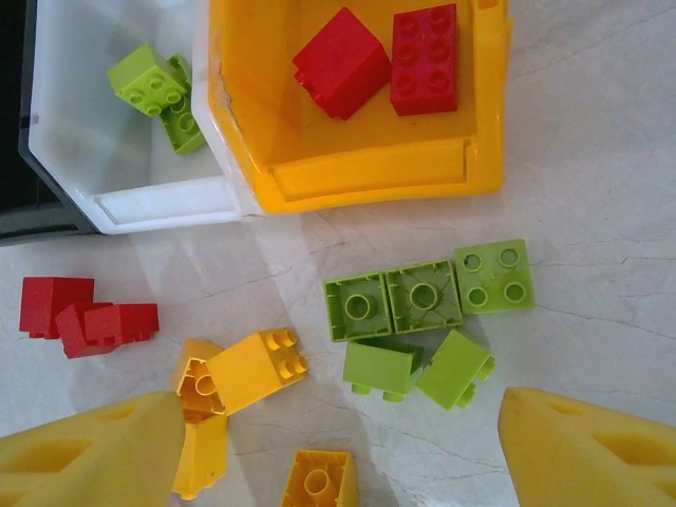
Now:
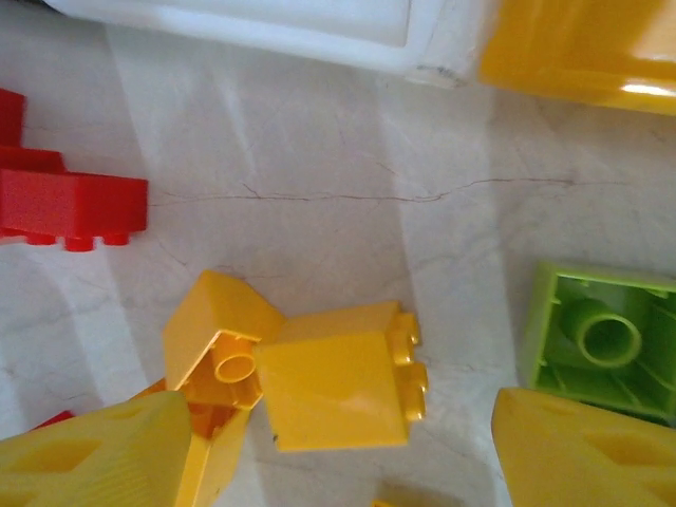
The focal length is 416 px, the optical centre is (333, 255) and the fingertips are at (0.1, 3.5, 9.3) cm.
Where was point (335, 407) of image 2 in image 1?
[246, 380]
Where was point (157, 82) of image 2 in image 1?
[156, 253]
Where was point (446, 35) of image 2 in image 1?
[244, 203]
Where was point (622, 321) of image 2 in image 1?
[359, 296]
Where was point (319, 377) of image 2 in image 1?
[236, 366]
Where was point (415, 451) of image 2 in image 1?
[316, 415]
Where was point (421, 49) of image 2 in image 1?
[240, 209]
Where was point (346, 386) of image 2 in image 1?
[248, 367]
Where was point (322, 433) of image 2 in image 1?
[244, 396]
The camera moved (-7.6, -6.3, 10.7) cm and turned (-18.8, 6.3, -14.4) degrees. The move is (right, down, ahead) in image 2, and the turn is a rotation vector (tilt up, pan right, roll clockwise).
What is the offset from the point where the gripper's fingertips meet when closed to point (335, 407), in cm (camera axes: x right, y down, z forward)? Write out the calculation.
Match in image 1: (246, 380)
Lens distortion: small
With the camera's turn undone = (246, 380) rotated by (18.8, -6.3, 14.4) degrees = (189, 212)
Shift in y = 212 - 407 = -195 px
Pixels from centre = 212 - 255 = -43 px
Depth = (focal length * move down - pixels from centre * move ahead) / shift = (416 * (-6.3) - (-43) * 10.7) / (-195) = (-2620.8 - (-460.1)) / (-195) = -2160.7 / (-195) = 11.1 cm
Right of the camera = (x - centre x) * depth / focal length = (335 - 333) * 11.1 / 416 = 0.1 cm
Down from the camera = (y - centre y) * depth / focal length = (407 - 255) * 11.1 / 416 = 4.1 cm
From the fingertips = (right, down, depth) - fingertips = (0.1, 4.1, 11.1) - (0.1, 3.5, 9.3) = (0.0, 0.6, 1.8) cm
Between the fingers? maybe
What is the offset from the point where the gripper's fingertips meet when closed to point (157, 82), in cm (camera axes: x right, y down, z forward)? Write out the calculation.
Match in image 1: (156, 253)
Lens distortion: small
With the camera's turn undone = (156, 253) rotated by (18.8, -6.3, 14.4) degrees = (108, 50)
Shift in x = 108 - 157 = -49 px
Pixels from centre = 108 - 333 = -225 px
Depth = (focal length * move right - pixels from centre * move ahead) / shift = (416 * (-7.6) - (-225) * 10.7) / (-49) = (-3161.6 - (-2407.5)) / (-49) = -754.1 / (-49) = 15.4 cm
Right of the camera = (x - centre x) * depth / focal length = (157 - 333) * 15.4 / 416 = -6.5 cm
Down from the camera = (y - centre y) * depth / focal length = (82 - 255) * 15.4 / 416 = -6.4 cm
From the fingertips = (right, down, depth) - fingertips = (-6.5, -6.4, 15.4) - (0.1, 3.5, 9.3) = (-6.6, -9.9, 6.1) cm
Between the fingers? no
